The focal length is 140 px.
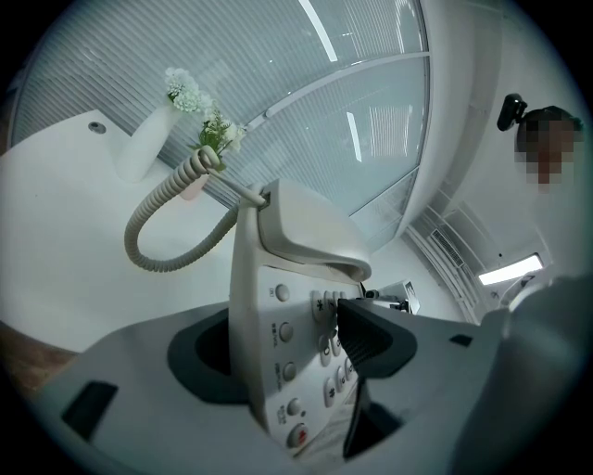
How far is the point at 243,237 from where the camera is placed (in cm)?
6.0

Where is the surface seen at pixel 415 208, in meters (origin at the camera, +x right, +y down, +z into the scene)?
(2.274, -0.533, 2.186)

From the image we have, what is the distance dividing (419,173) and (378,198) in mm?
699

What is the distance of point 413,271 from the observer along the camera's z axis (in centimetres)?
291.9

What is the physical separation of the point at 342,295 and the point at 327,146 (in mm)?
782

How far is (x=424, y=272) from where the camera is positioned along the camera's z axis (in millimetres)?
2851

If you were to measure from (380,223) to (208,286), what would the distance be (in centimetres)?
213.0

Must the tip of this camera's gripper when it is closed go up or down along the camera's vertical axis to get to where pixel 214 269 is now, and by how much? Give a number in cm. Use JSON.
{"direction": "down", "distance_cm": 4.6}

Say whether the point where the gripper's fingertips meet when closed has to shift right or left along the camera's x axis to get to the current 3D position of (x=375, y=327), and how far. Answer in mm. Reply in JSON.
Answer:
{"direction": "right", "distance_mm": 27}

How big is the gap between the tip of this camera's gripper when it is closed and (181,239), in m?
0.39

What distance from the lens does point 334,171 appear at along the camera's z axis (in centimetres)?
82.0

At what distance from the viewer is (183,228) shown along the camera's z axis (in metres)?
0.34

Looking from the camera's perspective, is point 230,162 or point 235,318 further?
point 230,162

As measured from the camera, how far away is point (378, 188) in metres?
1.17

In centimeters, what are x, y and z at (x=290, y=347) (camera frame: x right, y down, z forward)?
(-0.3, 5.4, 5.7)

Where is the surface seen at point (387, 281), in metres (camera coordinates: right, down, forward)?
(2.199, 1.105, 2.956)

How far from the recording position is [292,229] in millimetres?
61

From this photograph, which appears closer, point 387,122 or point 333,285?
point 333,285

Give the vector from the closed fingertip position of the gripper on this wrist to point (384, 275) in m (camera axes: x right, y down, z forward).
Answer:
(2.106, 0.896, 2.904)

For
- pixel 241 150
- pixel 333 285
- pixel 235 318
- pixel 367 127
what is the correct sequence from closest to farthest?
pixel 235 318
pixel 333 285
pixel 241 150
pixel 367 127

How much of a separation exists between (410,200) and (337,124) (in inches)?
74.57

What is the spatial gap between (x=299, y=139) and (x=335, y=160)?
10.92 inches

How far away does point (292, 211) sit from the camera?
0.07 metres

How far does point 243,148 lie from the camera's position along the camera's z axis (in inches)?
20.30

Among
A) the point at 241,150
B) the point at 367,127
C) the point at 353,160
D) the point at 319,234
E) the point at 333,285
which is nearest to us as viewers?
the point at 319,234

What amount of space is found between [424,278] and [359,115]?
4121mm

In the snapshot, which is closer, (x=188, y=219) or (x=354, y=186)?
(x=188, y=219)
